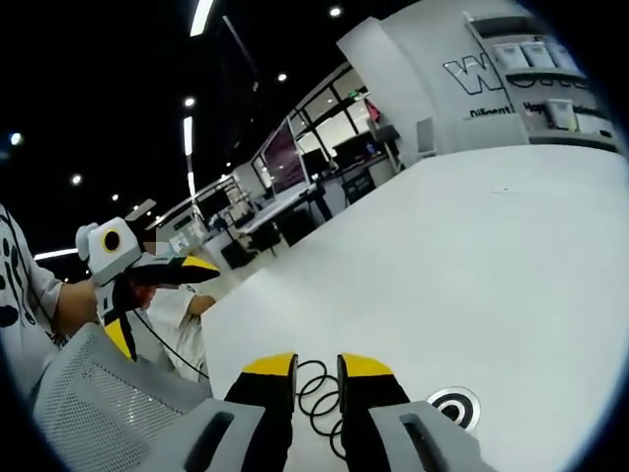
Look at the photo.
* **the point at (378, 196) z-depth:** 0.67 m
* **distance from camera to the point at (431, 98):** 1.67 m
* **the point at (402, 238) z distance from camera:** 0.34 m
